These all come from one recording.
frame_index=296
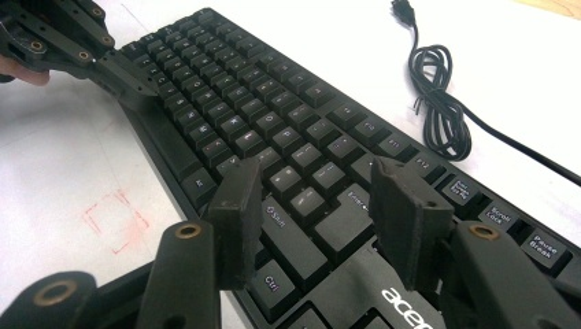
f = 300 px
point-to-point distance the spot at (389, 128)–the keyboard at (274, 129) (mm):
70
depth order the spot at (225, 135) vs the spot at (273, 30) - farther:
spot at (273, 30)
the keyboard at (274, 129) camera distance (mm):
188
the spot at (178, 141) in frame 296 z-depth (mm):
193
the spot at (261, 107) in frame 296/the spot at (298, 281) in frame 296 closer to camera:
spot at (298, 281) in frame 296
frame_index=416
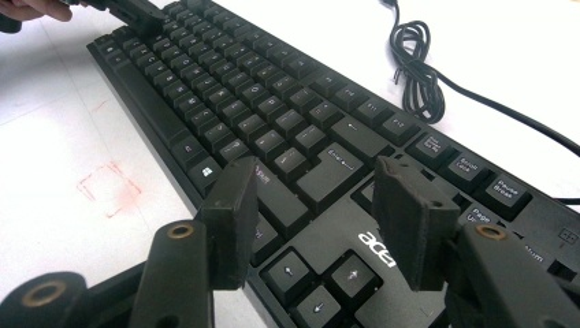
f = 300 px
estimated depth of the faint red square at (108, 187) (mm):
192
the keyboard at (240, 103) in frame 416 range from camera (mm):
195
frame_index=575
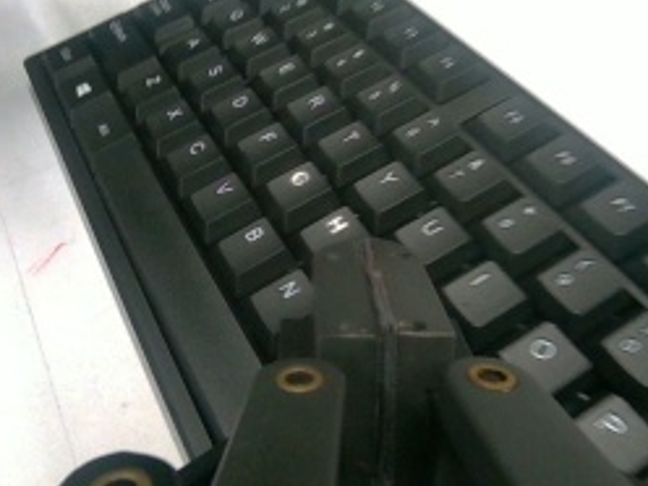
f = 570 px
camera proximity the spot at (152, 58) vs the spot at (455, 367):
spot at (455, 367)
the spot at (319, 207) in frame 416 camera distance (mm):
145
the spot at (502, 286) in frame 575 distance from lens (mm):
128
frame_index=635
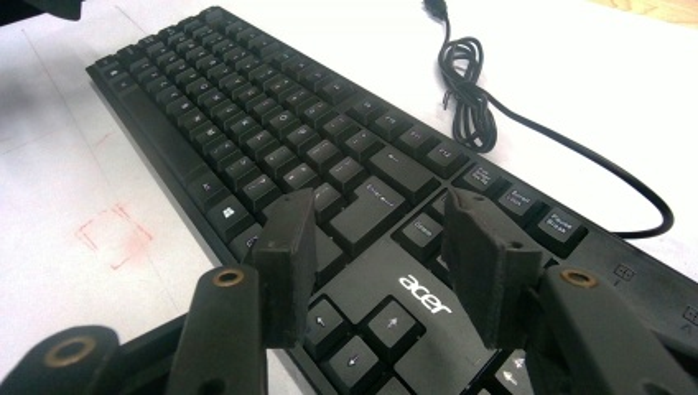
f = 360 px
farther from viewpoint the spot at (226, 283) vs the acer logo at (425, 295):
acer logo at (425, 295)
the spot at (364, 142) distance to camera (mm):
190
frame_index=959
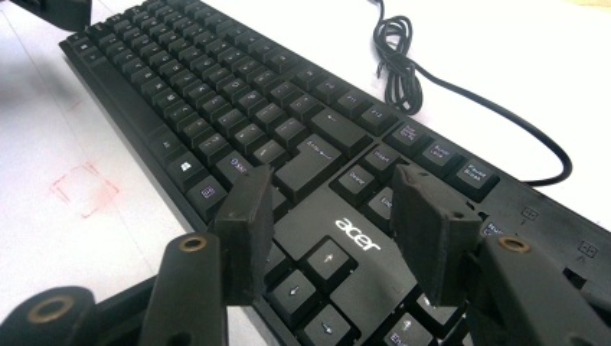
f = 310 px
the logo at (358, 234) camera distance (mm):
141
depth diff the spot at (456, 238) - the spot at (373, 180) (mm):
-83
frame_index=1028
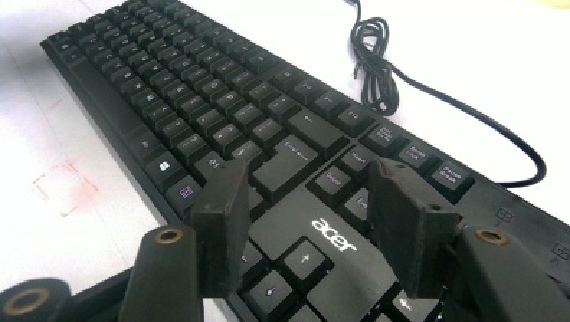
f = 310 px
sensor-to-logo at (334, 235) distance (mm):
142
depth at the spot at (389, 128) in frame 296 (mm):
179
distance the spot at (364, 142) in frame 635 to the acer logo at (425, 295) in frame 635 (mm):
86
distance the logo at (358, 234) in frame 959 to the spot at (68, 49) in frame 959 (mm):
298
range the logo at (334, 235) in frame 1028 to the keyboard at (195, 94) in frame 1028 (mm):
132
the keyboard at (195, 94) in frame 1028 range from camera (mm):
208
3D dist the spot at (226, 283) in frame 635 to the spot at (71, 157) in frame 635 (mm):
246
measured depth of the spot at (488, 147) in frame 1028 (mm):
190
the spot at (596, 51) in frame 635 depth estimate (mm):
265
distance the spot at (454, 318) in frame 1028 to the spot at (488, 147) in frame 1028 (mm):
156
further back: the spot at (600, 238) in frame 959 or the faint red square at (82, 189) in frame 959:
faint red square at (82, 189) in frame 959
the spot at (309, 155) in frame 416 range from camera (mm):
164
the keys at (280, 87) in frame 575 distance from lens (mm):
175
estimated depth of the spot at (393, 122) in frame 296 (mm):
211
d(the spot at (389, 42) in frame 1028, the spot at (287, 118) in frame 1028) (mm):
142
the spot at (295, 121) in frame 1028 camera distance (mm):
182
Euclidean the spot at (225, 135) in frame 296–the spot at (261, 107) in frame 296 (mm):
30
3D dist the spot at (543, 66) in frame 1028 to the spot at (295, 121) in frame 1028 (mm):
202
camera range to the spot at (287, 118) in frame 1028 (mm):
188
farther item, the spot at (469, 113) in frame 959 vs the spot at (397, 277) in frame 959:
spot at (469, 113) in frame 959
